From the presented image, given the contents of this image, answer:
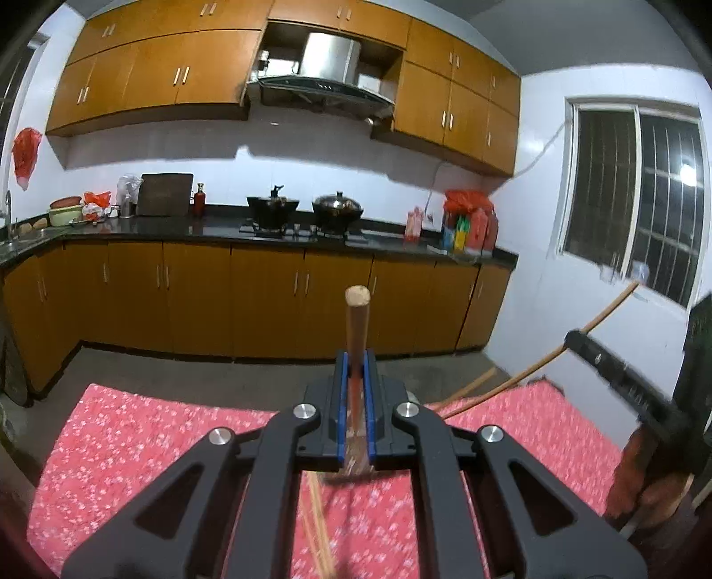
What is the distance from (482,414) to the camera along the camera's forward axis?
0.56 meters

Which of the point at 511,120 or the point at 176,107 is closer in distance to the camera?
the point at 176,107

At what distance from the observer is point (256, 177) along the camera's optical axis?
1.68 meters

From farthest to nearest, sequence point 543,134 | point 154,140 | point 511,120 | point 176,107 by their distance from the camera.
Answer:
point 511,120
point 543,134
point 154,140
point 176,107

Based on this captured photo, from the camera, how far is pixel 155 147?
4.450ft

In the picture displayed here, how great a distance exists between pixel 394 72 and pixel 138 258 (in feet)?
6.45

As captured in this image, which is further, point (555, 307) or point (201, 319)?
point (555, 307)

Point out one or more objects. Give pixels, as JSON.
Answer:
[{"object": "red cloth", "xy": [133, 445]}, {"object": "wooden-handled utensil", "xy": [357, 321]}]

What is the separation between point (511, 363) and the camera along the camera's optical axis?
185.1 centimetres

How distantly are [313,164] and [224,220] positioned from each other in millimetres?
727

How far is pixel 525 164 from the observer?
5.631 ft

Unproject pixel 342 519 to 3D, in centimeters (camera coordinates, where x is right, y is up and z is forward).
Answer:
(-1.8, -32.7, 29.0)

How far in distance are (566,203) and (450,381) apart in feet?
5.04

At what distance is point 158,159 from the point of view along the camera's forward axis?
139.8cm

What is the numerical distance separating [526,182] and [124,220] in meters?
2.93

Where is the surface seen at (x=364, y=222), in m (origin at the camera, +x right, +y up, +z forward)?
(0.071, 0.516, 2.028)

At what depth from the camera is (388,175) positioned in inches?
77.03

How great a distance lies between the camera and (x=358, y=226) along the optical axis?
202.1 cm
